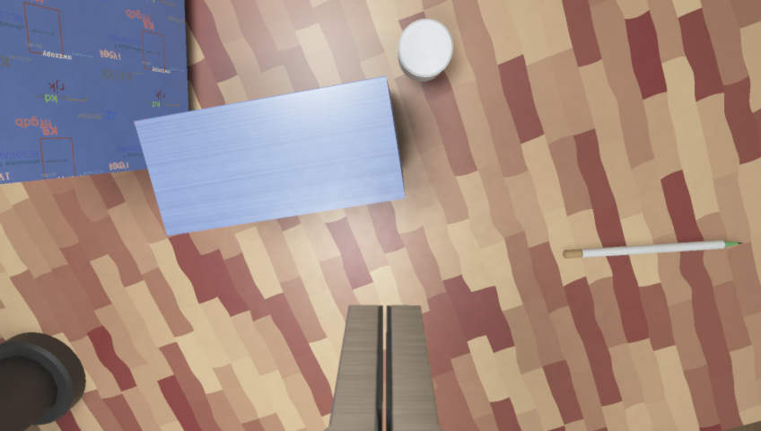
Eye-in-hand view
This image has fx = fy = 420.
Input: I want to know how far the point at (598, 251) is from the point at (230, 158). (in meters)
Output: 0.304
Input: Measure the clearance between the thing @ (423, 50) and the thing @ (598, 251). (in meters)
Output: 0.184
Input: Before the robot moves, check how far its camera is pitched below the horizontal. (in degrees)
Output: 77
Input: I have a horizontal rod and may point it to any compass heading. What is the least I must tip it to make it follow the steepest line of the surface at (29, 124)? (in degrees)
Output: 71
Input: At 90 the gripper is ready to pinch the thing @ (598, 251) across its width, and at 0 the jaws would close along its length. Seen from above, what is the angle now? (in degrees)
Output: 5
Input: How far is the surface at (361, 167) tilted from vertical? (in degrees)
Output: 90
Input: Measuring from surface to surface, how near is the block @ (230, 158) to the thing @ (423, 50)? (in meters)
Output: 0.017
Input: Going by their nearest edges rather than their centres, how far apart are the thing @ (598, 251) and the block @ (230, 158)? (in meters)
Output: 0.155
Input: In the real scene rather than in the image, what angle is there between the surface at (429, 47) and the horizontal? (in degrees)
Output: 0
